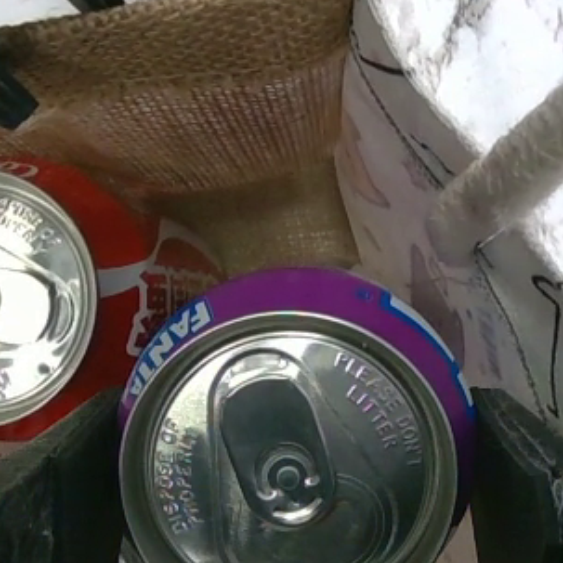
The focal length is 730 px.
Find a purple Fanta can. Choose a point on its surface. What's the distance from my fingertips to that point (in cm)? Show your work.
Where the fingertips would meet: pixel (302, 400), depth: about 14.9 cm
Purple Fanta can: pixel (298, 409), depth: about 11.6 cm
Ahead = object depth - fingertip depth = 11.6 - 14.9 = -3.3 cm
Right of the fingertips: about 0.1 cm
Down from the fingertips: about -0.2 cm
Distance = sqrt(ahead^2 + right^2 + down^2) = sqrt((-3.3)^2 + 0.1^2 + (-0.2)^2) = 3.3 cm
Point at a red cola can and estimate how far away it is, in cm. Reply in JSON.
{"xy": [8, 292], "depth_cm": 15.0}
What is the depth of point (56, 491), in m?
0.10
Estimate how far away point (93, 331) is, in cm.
15.2
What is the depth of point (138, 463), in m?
0.12
